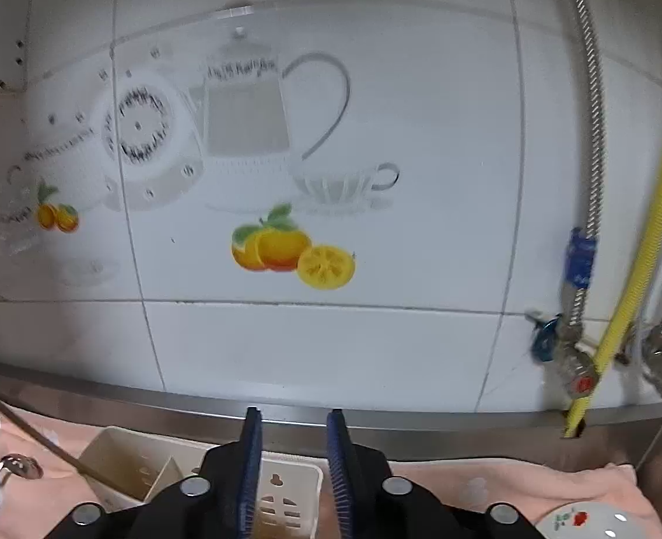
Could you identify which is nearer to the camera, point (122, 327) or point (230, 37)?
point (230, 37)

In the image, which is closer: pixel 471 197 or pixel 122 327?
pixel 471 197

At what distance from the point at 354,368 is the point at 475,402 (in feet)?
0.428

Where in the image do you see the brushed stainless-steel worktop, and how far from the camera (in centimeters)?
(408, 420), 32.0 centimeters

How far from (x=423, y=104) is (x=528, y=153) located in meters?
0.091

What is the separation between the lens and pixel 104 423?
1.110 feet

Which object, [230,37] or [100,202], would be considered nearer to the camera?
[230,37]

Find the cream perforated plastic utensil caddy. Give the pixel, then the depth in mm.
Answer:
[286, 496], 244 mm

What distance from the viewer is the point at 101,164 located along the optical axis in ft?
0.883

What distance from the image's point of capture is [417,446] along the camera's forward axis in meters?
0.314

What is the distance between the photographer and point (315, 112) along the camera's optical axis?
25.0 centimetres

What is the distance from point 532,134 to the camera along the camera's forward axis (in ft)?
0.785

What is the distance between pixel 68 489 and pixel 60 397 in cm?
12.2

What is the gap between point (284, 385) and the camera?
33.1cm

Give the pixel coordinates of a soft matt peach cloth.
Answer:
(496, 482)

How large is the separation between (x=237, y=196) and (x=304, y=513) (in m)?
0.267

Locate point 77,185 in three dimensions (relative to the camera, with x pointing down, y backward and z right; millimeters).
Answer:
(-92, -276, -236)

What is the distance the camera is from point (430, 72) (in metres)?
0.233

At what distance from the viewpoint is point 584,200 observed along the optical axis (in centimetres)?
24.9

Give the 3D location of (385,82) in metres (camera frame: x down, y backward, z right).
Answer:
(-0.140, -0.239, 0.043)
